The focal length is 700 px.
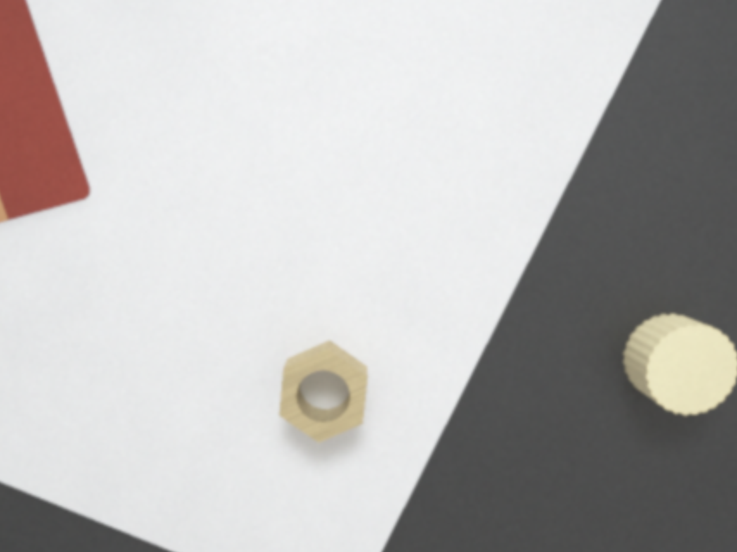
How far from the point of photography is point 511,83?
8.39 inches

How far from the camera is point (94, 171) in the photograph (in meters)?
0.214

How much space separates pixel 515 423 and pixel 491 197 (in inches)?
2.90

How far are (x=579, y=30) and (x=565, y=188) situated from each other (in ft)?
0.150

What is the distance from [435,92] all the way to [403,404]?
0.318 feet

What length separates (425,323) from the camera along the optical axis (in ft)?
0.726

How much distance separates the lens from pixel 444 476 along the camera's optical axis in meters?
0.229

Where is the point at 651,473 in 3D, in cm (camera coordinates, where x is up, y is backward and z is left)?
(-6.6, -22.9, -9.5)

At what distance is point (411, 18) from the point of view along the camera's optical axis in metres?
0.211

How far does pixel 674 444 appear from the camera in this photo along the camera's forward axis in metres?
0.228

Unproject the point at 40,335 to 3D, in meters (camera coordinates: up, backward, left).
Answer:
(-0.019, -0.220, 0.103)

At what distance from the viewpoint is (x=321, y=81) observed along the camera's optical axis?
0.696 feet

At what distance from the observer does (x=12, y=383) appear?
0.727 ft
